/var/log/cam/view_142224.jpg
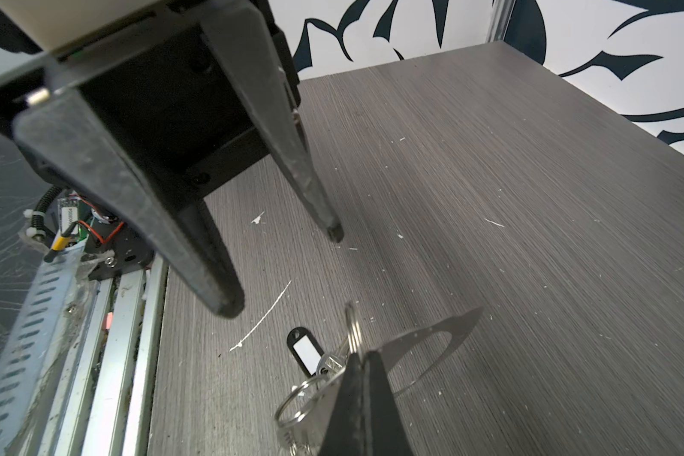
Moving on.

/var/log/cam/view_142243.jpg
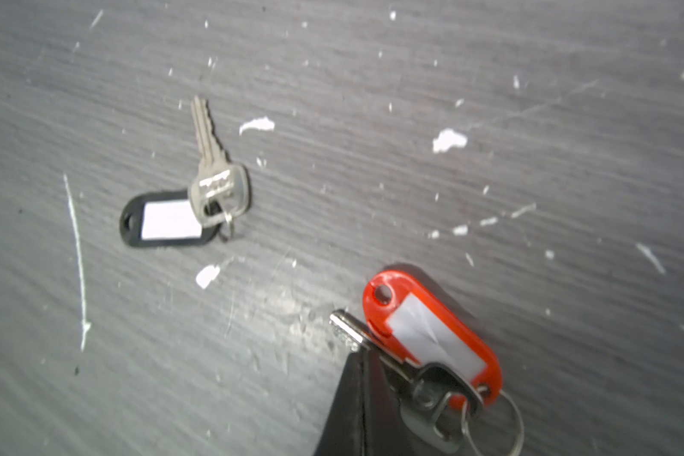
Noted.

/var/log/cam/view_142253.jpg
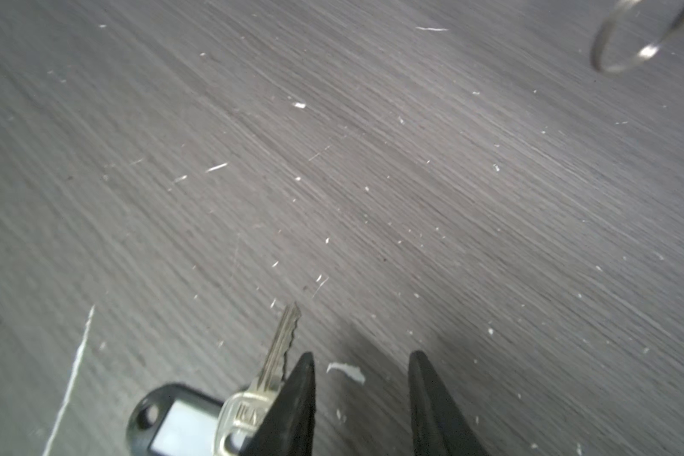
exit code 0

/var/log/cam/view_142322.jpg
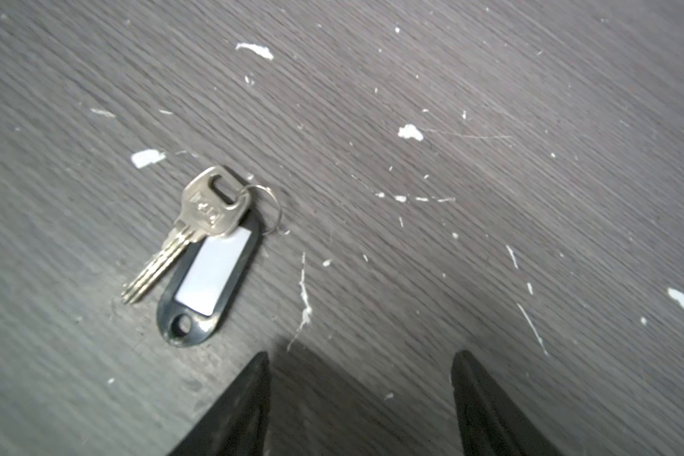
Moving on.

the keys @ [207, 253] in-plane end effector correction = left by 5.7 centimetres and up by 2.7 centimetres
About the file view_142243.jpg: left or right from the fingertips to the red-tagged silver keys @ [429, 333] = right
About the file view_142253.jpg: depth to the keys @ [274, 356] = 11.7 centimetres
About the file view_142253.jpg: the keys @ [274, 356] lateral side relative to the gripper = left
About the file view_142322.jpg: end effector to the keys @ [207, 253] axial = 2.0 centimetres
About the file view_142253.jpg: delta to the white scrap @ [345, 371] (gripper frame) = left by 1.0 centimetres, down by 2.2 centimetres and forward by 1.3 centimetres
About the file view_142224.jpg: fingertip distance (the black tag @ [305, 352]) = 19.4 centimetres
